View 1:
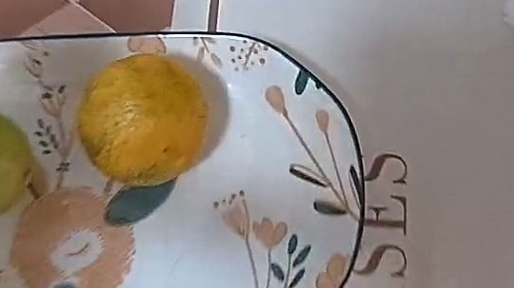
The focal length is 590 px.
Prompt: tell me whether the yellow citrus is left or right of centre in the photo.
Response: left

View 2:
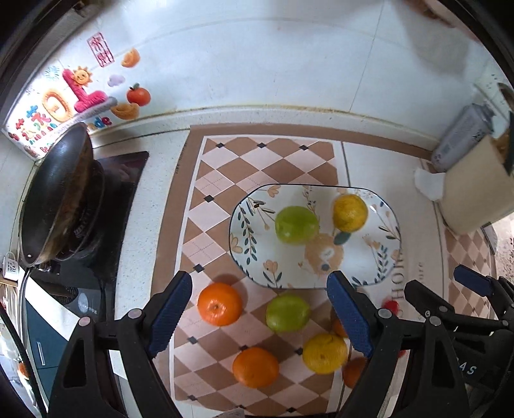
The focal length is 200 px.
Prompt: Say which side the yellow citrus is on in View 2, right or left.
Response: right

